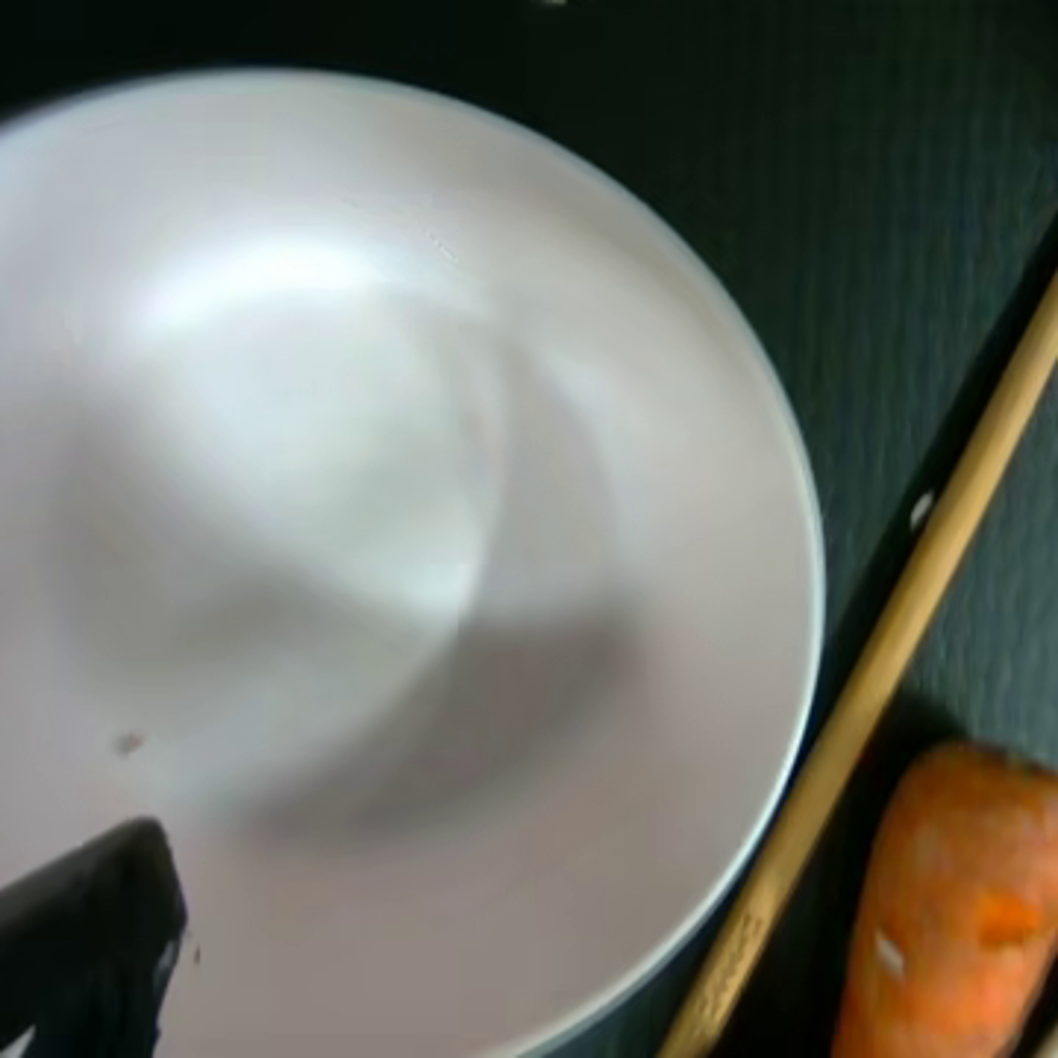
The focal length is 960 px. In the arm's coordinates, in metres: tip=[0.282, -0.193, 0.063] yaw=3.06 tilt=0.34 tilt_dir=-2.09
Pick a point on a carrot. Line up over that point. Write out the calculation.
Carrot: pixel (983, 839)
Spot straight below the gripper: (583, 668)
Offset right in the image ≈ 0.063 m
Offset up in the image ≈ -0.024 m
Image right, in the arm's axes = (cos(yaw), sin(yaw)) = (cos(3.06), sin(3.06)) = (-0.997, 0.082)
Image up, in the arm's axes = (-sin(yaw), cos(yaw)) = (-0.082, -0.997)
Move = offset right × image right + offset up × image up = 0.063 × (-0.997, 0.082) + (-0.024) × (-0.082, -0.997) = (-0.061, 0.029) m
New position = tip + move = (0.282, -0.193) + (-0.061, 0.029) = (0.221, -0.164) m
Length of the move = √((-0.061)² + 0.029²) = 0.068 m
Lined up already (within 0.02 m)? 0.068 ≥ 0.02, so no
